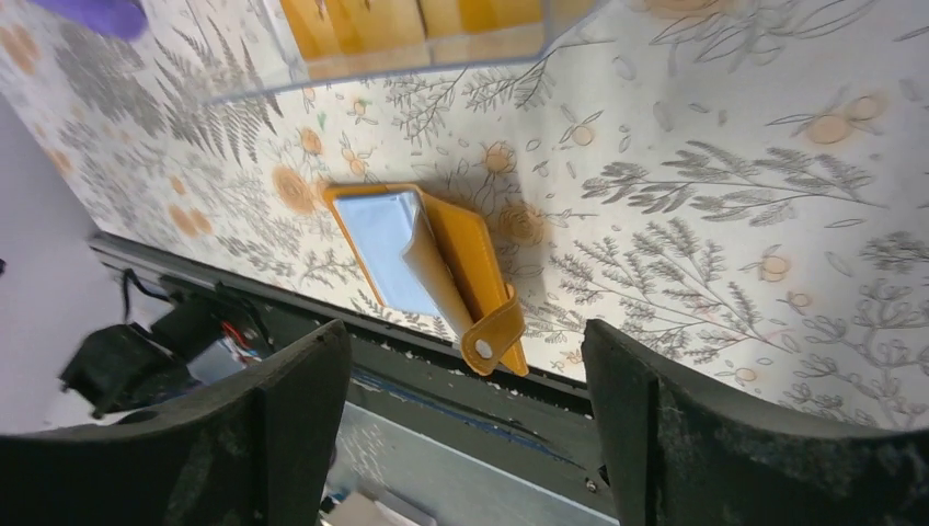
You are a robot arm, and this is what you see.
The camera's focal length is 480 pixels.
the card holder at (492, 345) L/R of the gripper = right
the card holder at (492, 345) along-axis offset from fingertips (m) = 0.03
